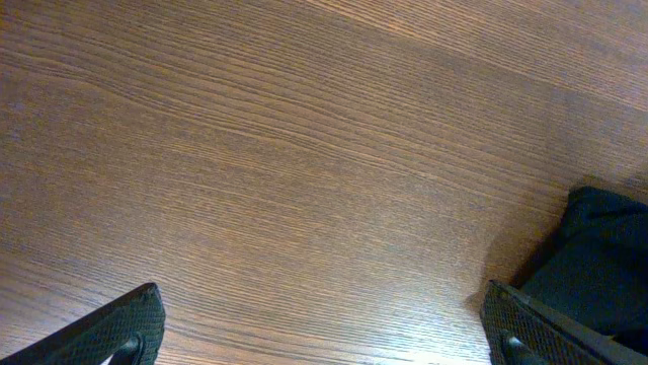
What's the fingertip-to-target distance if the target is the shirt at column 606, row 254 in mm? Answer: 301 millimeters
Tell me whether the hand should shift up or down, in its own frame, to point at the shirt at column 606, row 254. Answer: down
